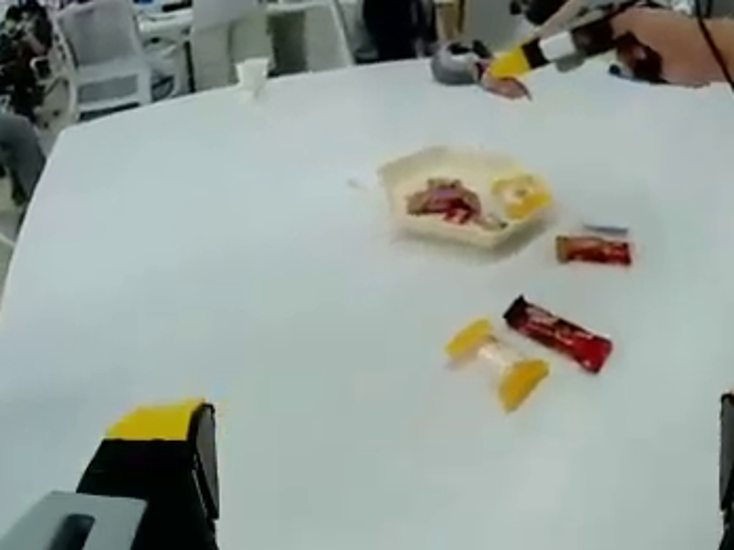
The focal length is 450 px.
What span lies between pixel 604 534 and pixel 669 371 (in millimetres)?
177

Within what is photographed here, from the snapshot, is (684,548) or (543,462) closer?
(684,548)

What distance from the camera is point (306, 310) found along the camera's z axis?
459mm

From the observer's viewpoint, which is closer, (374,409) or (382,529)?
(382,529)

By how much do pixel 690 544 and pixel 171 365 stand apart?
449mm

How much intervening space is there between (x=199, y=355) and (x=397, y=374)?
191 millimetres

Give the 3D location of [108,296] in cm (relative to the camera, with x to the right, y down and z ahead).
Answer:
(-32.4, 4.0, 49.1)

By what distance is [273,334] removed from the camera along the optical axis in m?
0.43

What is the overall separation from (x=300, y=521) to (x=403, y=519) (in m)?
0.07

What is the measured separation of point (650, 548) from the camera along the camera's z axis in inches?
8.38

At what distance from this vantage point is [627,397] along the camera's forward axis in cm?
32.1

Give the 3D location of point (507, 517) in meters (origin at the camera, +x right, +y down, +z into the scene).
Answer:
(0.083, 0.168, 0.261)

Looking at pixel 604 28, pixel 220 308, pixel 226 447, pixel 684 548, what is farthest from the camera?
pixel 220 308

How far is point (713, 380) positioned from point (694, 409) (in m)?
0.05

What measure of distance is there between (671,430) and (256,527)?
319 millimetres

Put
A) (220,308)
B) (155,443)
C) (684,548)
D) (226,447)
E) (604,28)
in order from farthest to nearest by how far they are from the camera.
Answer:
(220,308), (226,447), (604,28), (684,548), (155,443)

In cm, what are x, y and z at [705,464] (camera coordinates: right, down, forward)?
(24.2, 16.2, 24.8)

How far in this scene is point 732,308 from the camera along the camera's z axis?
37.3 centimetres

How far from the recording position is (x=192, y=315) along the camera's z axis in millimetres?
462

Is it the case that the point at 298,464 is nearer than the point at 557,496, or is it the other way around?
the point at 557,496

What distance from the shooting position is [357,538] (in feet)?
0.86

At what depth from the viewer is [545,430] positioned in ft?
1.03

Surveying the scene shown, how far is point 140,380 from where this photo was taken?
0.38m
